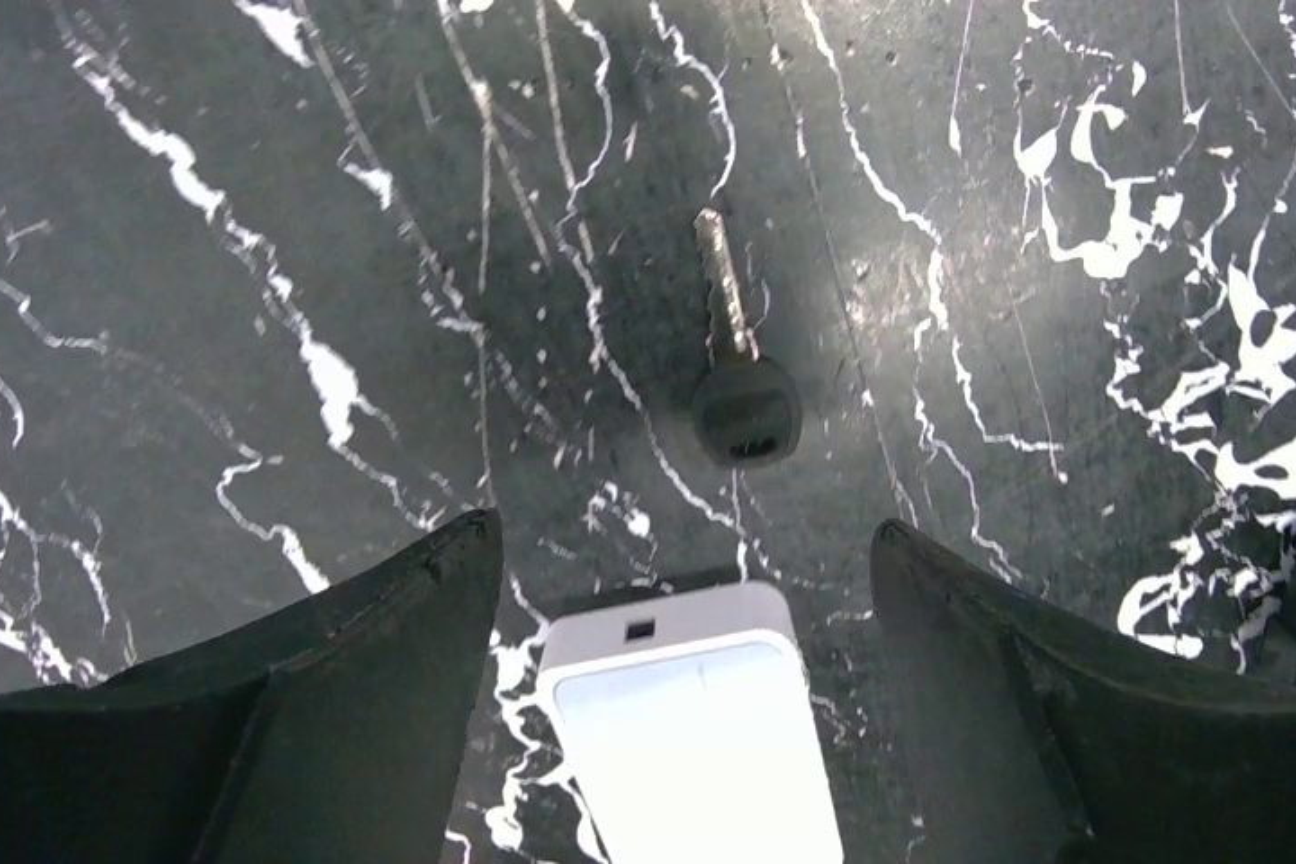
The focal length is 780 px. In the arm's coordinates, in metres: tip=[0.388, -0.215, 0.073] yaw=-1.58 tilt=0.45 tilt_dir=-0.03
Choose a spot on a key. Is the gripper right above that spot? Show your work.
Key: pixel (749, 414)
Spot straight below the gripper: (683, 423)
Error right in the picture ≈ 0.016 m
Error up in the picture ≈ 0.003 m
Picture right, in the arm's axes = (cos(yaw), sin(yaw)) = (cos(-1.58), sin(-1.58)) = (-0.009, -1.000)
Picture up, in the arm's axes = (-sin(yaw), cos(yaw)) = (1.000, -0.009)
Move = error right · picture right + error up · picture up = 0.016 · (-0.009, -1.000) + 0.003 · (1.000, -0.009) = (0.003, -0.016) m
Target = tip + move = (0.388, -0.215) + (0.003, -0.016) = (0.391, -0.231) m
Length of the move = √(0.003² + (-0.016)²) = 0.016 m
Lined up (within 0.02 m)? 0.016 < 0.02, so yes
